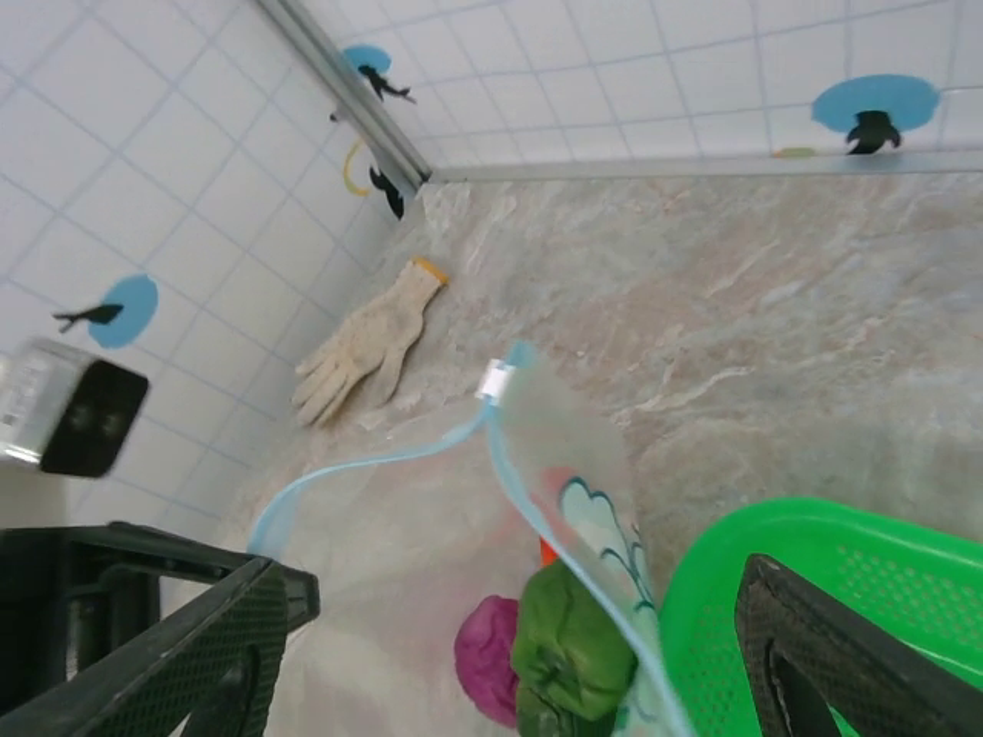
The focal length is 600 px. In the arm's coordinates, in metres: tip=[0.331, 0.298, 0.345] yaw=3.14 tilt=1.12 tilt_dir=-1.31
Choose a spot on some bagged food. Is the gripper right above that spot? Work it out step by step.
Bagged food: pixel (572, 653)
Spot straight below the gripper: (795, 723)
Gap right in the picture ≈ -0.081 m
Gap up in the picture ≈ 0.027 m
Picture right, in the arm's axes = (cos(yaw), sin(yaw)) = (cos(3.14), sin(3.14)) = (-1.000, 0.002)
Picture up, in the arm's axes = (-sin(yaw), cos(yaw)) = (-0.002, -1.000)
Move = gap right · picture right + gap up · picture up = -0.081 · (-1.000, 0.002) + 0.027 · (-0.002, -1.000) = (0.081, -0.027) m
Target = tip + move = (0.331, 0.298) + (0.081, -0.027) = (0.412, 0.271) m
Length of the move = √(0.081² + (-0.027)²) = 0.085 m
Lined up (within 0.02 m)? 0.085 ≥ 0.02, so no
